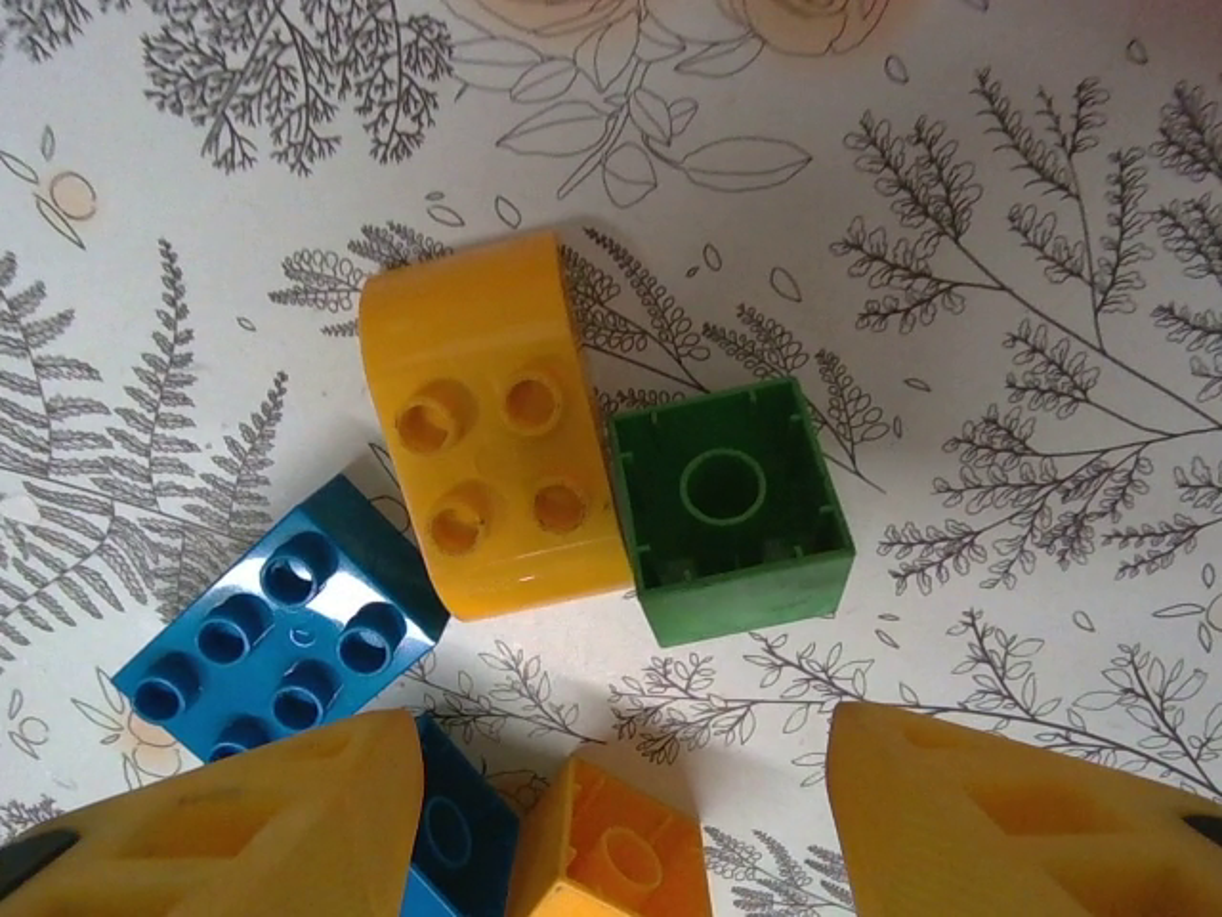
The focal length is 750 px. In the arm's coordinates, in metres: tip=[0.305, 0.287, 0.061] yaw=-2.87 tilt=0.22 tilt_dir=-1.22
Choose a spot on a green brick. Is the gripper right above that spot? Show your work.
Green brick: pixel (730, 507)
Spot straight below the gripper: (626, 592)
Offset right in the picture ≈ 0.017 m
Offset up in the picture ≈ 0.021 m
Picture right, in the arm's axes = (cos(yaw), sin(yaw)) = (cos(-2.87), sin(-2.87)) = (-0.963, -0.268)
Picture up, in the arm's axes = (-sin(yaw), cos(yaw)) = (0.268, -0.963)
Move = offset right × picture right + offset up × picture up = 0.017 × (-0.963, -0.268) + 0.021 × (0.268, -0.963) = (-0.011, -0.025) m
Target = tip + move = (0.305, 0.287) + (-0.011, -0.025) = (0.294, 0.262) m
Length of the move = √((-0.011)² + (-0.025)²) = 0.027 m
Lined up (within 0.02 m)? 0.027 ≥ 0.02, so no
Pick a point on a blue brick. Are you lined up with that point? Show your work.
Blue brick: pixel (277, 640)
Spot straight below the gripper: (626, 592)
Offset right in the picture ≈ -0.058 m
Offset up in the picture ≈ 0.001 m
Picture right, in the arm's axes = (cos(yaw), sin(yaw)) = (cos(-2.87), sin(-2.87)) = (-0.963, -0.268)
Picture up, in the arm's axes = (-sin(yaw), cos(yaw)) = (0.268, -0.963)
Move = offset right × picture right + offset up × picture up = -0.058 × (-0.963, -0.268) + 0.001 × (0.268, -0.963) = (0.056, 0.015) m
Target = tip + move = (0.305, 0.287) + (0.056, 0.015) = (0.361, 0.302) m
Length of the move = √(0.056² + 0.015²) = 0.058 m
Lined up (within 0.02 m)? 0.058 ≥ 0.02, so no
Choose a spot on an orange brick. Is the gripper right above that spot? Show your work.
Orange brick: pixel (493, 446)
Spot straight below the gripper: (626, 592)
Offset right in the picture ≈ -0.020 m
Offset up in the picture ≈ 0.034 m
Picture right, in the arm's axes = (cos(yaw), sin(yaw)) = (cos(-2.87), sin(-2.87)) = (-0.963, -0.268)
Picture up, in the arm's axes = (-sin(yaw), cos(yaw)) = (0.268, -0.963)
Move = offset right × picture right + offset up × picture up = -0.020 × (-0.963, -0.268) + 0.034 × (0.268, -0.963) = (0.028, -0.027) m
Target = tip + move = (0.305, 0.287) + (0.028, -0.027) = (0.333, 0.260) m
Length of the move = √(0.028² + (-0.027)²) = 0.039 m
Lined up (within 0.02 m)? 0.039 ≥ 0.02, so no
